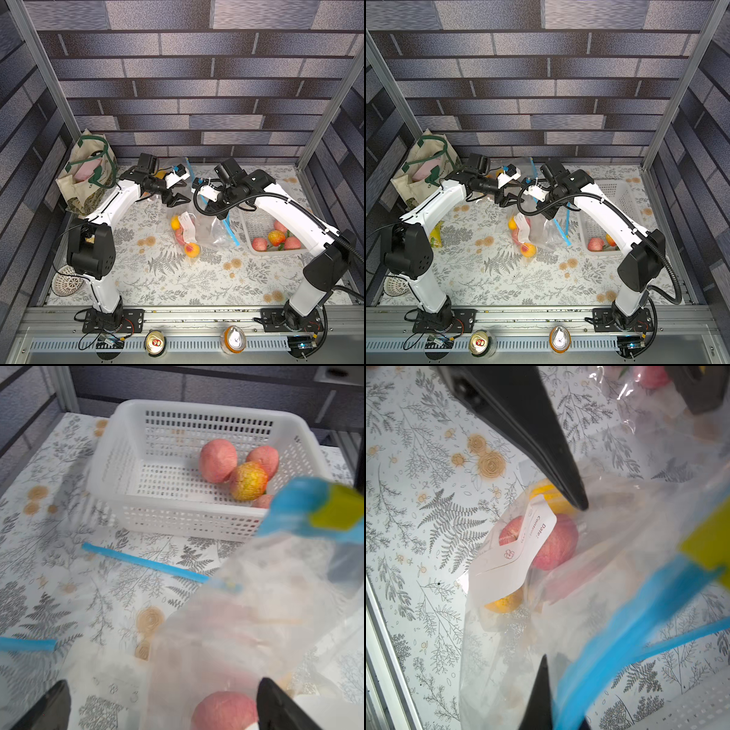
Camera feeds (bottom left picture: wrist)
real distance the white basket at 203,410 to point 258,374: 226 millimeters
point 168,568/the white basket at 203,410 farther from lens: the white basket at 203,410
point 294,467 camera depth: 435 millimeters
point 109,407 vs point 258,374 nearer: point 258,374
point 122,720 observed depth: 253 millimeters
distance from camera to point 271,687: 88 millimeters
Euclidean distance point 75,381 to point 109,407: 104 millimeters
straight-line distance point 168,568 to point 271,687: 288 millimeters
